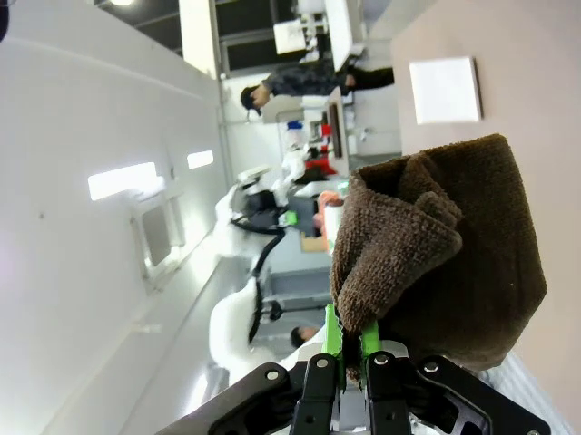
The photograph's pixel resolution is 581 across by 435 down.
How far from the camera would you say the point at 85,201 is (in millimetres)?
2095

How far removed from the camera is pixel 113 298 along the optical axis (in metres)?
2.253

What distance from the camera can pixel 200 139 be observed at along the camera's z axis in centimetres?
481.0

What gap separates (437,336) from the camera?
0.448 feet

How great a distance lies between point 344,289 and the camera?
123 mm

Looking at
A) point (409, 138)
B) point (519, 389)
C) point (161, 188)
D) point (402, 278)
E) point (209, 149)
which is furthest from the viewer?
point (209, 149)

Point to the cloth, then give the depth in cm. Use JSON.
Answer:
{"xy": [445, 245], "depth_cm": 10.5}

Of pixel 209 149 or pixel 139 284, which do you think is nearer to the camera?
pixel 139 284

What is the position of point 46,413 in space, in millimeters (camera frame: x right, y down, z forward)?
(-1334, 1041, 1282)

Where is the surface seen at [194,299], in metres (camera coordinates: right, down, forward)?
(-1.082, 0.859, 3.792)

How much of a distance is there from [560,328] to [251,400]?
0.420 meters

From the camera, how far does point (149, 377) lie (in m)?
2.481

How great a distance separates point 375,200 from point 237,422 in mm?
87

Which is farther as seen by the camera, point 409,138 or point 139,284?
point 139,284

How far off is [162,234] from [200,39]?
157.72 inches

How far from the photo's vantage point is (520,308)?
12.8 cm

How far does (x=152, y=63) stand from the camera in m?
3.351

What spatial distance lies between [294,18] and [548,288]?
6.648 meters
